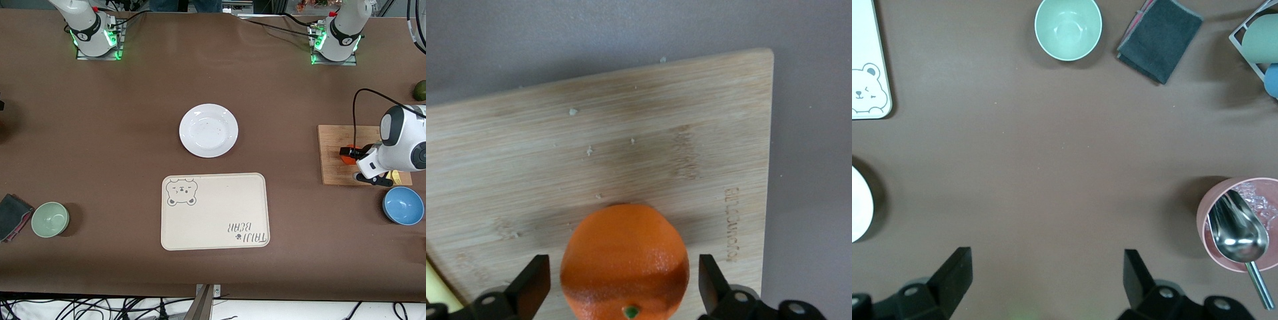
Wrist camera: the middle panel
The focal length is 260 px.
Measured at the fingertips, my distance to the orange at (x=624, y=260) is 0.04 metres.
